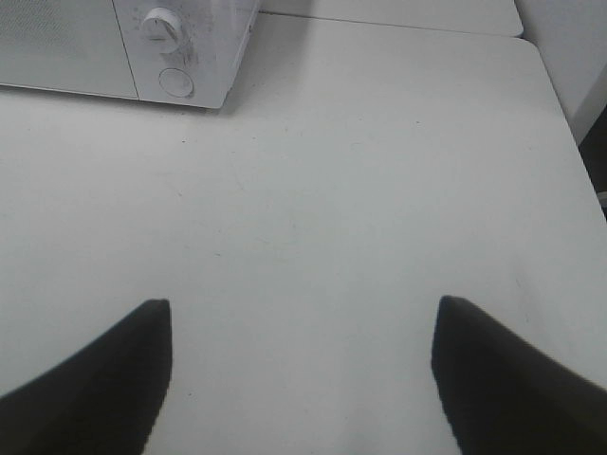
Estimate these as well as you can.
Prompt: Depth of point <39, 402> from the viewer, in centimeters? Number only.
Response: 7.2

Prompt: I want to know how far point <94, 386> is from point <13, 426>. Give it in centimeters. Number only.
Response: 1.3

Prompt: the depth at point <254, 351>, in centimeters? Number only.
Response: 36.7

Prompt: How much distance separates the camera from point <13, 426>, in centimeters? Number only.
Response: 6.6

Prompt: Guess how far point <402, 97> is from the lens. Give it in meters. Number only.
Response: 0.581

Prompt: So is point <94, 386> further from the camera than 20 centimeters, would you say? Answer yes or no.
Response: No.

